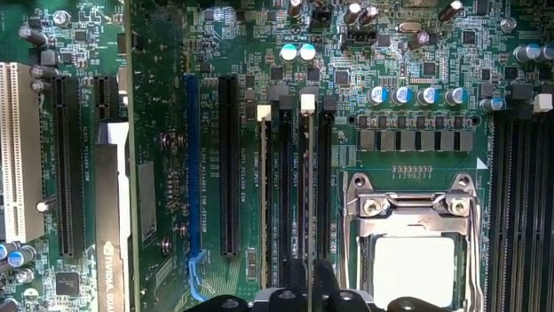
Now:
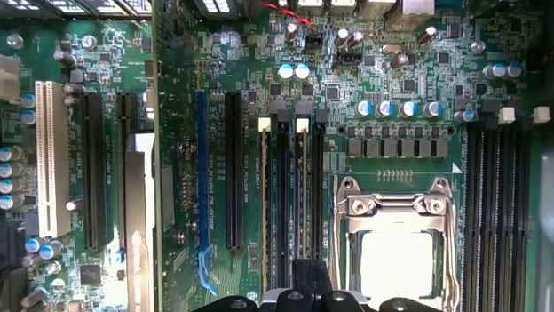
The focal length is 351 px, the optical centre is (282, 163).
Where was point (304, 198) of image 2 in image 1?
[309, 198]
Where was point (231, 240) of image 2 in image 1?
[226, 245]
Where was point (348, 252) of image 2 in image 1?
[359, 258]
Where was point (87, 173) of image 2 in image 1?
[60, 169]
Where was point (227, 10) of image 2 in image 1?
out of view
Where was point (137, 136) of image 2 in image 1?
[109, 125]
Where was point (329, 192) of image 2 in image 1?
[338, 190]
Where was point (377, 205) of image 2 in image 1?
[392, 205]
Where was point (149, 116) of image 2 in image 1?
[124, 100]
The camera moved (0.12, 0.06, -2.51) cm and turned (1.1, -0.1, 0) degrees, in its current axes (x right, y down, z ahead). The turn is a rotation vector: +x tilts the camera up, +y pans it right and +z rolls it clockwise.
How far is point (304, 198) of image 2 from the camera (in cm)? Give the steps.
Same point in image 1: (309, 198)
Lens distortion: small
With the camera's turn undone = (309, 198) rotated by (-1.1, 0.1, 0) degrees = (310, 205)
Parallax in y = 205 − 198 = 7 px, too small to triangulate
Estimated depth ≈ 20.4 cm
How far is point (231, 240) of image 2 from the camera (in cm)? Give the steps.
Same point in image 1: (226, 245)
Lens distortion: small
With the camera's turn undone = (226, 245) rotated by (-1.1, 0.1, 0) degrees = (226, 252)
Parallax in y = 252 − 240 = 12 px
Pixels from centre = 252 − 163 = 89 px
Depth = (focal length × move down − pixels from centre × move ahead) / parallax = (351 × 0.06 − 89 × (-2.51)) / 12 = (21.06 − (-223.39)) / 12 = 244.45 / 12 = 20.4 cm
